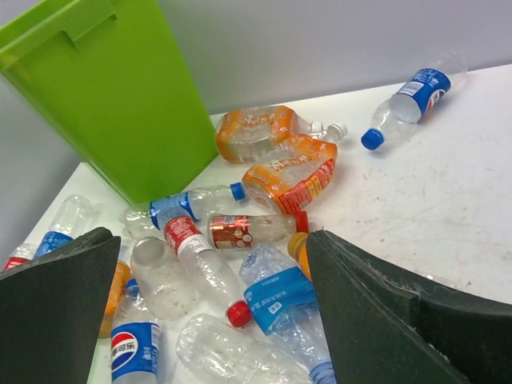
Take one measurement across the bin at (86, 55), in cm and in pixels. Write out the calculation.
True size ~ 24.8 cm
Edge pixels: (62, 136), (164, 20)
Size in pixels = sqrt((164 - 62)**2 + (136 - 20)**2) = 154 px
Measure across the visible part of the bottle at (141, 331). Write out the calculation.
True size ~ 6.5 cm
Edge pixels: (112, 331), (159, 331)
Size in pixels = 159 - 112 = 47 px
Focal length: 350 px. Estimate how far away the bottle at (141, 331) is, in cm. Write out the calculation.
Distance = focal length * true size / size in pixels = 350 * 6.5 / 47 = 48.4 cm
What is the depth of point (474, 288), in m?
0.383
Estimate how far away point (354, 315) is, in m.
0.101
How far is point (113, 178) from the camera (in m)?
0.617
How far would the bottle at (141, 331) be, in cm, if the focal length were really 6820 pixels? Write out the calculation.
Distance = focal length * true size / size in pixels = 6820 * 6.5 / 47 = 943.2 cm
